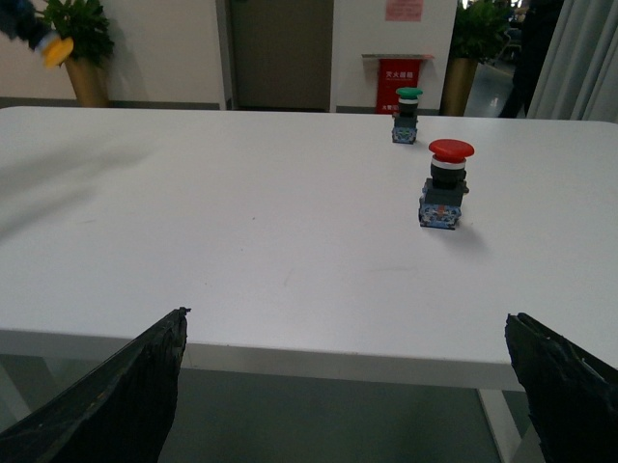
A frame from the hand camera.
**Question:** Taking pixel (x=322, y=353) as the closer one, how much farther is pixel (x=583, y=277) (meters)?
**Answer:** 0.063 m.

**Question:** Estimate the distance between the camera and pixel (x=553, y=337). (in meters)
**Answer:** 0.086 m.

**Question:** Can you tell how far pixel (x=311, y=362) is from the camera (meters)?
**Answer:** 0.243 m.

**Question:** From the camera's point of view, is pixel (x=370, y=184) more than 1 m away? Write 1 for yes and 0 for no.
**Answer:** 0

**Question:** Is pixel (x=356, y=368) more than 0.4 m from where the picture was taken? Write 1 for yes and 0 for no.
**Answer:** 0

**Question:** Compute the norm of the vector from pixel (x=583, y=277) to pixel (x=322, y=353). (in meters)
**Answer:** 0.223 m.

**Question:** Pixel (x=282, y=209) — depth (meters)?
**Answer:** 0.398 m.

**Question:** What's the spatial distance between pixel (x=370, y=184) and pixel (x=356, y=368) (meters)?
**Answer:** 0.257 m.

